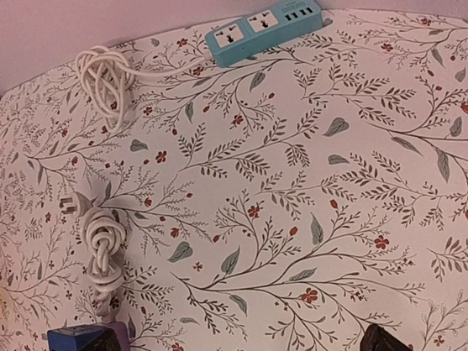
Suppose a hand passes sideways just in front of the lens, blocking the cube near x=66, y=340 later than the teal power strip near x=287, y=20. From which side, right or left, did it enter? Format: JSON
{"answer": "right"}
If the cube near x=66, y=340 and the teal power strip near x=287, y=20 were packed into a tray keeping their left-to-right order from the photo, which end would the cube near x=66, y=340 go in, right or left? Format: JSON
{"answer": "left"}
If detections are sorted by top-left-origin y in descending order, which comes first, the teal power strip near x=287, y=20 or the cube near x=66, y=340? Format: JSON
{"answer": "the cube"}
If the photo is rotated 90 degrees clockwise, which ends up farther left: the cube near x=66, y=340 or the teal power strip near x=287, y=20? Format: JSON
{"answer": "the cube"}
